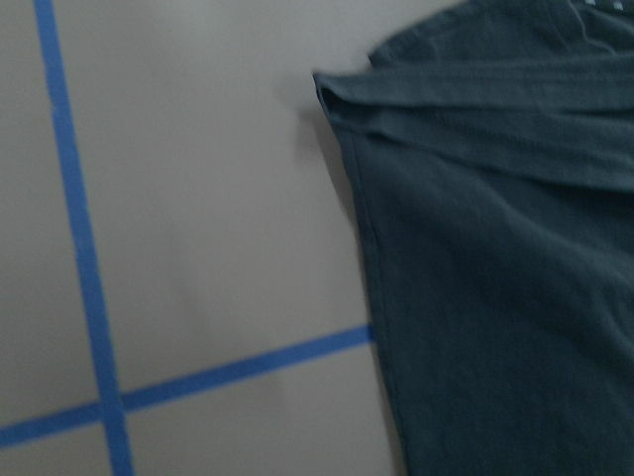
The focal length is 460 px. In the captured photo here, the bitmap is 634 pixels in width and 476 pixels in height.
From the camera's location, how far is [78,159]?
0.656ft

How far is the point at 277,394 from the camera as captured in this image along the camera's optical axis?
0.205 m

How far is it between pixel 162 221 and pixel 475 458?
0.608ft

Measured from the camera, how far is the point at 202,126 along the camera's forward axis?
0.215 m

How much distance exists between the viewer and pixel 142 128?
20.9cm

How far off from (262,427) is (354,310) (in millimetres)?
67

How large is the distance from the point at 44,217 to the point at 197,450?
0.117m

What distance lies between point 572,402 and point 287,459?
0.145 meters

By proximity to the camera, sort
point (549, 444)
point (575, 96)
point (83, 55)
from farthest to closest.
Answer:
point (575, 96), point (549, 444), point (83, 55)

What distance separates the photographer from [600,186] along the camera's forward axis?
0.256 m

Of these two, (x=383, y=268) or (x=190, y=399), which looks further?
(x=383, y=268)

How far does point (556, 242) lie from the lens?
0.238 m

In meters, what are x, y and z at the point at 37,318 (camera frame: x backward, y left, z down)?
(-0.186, 0.113, 0.032)

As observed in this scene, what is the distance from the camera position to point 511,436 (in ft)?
0.746

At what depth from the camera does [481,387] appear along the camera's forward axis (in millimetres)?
227

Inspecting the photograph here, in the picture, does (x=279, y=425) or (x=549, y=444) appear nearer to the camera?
(x=279, y=425)

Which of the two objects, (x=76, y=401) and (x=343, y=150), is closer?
(x=76, y=401)

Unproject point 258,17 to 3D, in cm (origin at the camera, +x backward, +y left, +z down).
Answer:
(-23.2, 3.0, -11.2)

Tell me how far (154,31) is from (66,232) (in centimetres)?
10.2

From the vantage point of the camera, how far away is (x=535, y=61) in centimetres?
27.1

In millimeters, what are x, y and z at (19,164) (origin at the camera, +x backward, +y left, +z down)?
(-193, 126, -32)

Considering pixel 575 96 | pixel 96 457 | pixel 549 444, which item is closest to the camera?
pixel 96 457

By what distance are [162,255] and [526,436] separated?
0.196 meters
